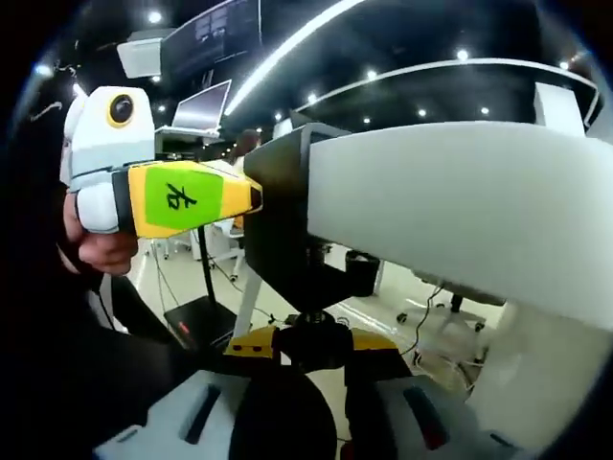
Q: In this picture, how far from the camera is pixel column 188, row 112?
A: 64.0 cm
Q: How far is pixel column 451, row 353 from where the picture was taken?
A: 72.0 cm
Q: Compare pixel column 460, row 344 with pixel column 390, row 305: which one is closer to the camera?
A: Pixel column 460, row 344
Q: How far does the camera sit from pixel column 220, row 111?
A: 58.9 cm
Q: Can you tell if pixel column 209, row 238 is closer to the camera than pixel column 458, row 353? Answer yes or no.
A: No
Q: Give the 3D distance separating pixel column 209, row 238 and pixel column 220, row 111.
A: 133.7 cm
